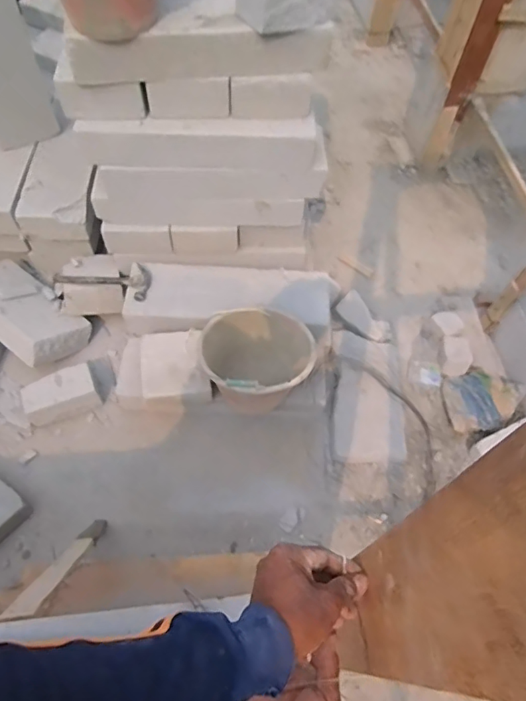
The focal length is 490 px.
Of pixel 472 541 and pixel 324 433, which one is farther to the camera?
pixel 324 433

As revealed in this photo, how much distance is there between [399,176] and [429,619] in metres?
2.142

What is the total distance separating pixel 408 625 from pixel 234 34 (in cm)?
123.0

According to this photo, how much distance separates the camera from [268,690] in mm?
382

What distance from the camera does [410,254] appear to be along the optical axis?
1.941m

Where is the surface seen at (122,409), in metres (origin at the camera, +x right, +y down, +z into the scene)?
(-0.430, 0.180, 1.500)

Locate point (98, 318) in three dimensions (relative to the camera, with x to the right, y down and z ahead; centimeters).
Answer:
(-53.7, -10.5, 161.0)

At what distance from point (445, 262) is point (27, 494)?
5.387 feet

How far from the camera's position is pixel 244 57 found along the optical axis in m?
1.188

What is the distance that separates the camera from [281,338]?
1.406 meters

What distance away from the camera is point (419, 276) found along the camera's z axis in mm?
1855

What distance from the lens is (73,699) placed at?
0.963ft

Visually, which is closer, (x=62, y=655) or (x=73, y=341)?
(x=62, y=655)

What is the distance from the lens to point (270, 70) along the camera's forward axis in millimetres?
1221

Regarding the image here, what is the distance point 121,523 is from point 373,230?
1445 millimetres

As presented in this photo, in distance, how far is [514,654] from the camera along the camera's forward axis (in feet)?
0.732

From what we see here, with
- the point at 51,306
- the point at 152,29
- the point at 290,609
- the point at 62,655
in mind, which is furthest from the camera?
the point at 51,306

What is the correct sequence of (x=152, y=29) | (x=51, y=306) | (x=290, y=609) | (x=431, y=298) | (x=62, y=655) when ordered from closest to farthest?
(x=62, y=655) < (x=290, y=609) < (x=152, y=29) < (x=51, y=306) < (x=431, y=298)

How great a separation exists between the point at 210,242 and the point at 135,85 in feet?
1.664

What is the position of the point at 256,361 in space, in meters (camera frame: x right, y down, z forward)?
(-0.020, 0.034, 1.457)

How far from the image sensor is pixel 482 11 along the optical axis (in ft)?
5.470

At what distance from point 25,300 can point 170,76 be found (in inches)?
31.92
